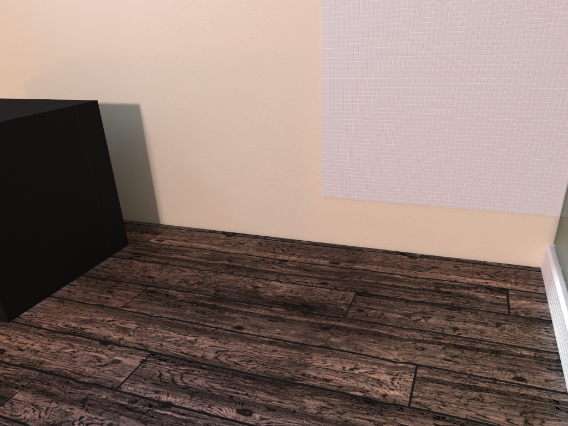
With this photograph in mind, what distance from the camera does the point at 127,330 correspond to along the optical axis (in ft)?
6.31

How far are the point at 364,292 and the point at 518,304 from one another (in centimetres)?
62

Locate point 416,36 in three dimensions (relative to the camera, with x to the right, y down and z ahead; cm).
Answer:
(55, -81, 203)

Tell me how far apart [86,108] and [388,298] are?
1.60 metres

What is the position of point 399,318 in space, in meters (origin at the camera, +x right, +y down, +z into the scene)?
(0.45, 0.34, 1.93)

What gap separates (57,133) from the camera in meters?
2.12

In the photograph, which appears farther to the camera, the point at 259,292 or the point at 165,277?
the point at 165,277

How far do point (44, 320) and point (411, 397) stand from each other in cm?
147

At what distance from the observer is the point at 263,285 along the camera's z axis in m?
2.21

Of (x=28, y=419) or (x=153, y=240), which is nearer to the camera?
(x=28, y=419)

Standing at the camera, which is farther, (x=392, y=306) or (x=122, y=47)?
(x=122, y=47)

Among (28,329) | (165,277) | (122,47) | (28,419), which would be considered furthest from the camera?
(122,47)

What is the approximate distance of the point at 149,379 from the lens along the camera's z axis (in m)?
1.66

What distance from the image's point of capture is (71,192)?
2228mm

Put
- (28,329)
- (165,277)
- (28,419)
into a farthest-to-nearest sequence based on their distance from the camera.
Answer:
(165,277) → (28,329) → (28,419)

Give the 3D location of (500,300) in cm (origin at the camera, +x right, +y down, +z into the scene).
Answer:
(89, 28, 202)

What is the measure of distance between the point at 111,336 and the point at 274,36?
147cm

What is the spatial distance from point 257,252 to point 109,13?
55.5 inches

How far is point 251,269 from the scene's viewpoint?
2349 mm

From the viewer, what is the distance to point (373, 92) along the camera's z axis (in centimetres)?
218

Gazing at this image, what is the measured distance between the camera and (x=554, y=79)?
6.30ft

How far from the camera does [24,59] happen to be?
108 inches

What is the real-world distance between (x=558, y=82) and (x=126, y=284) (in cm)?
201
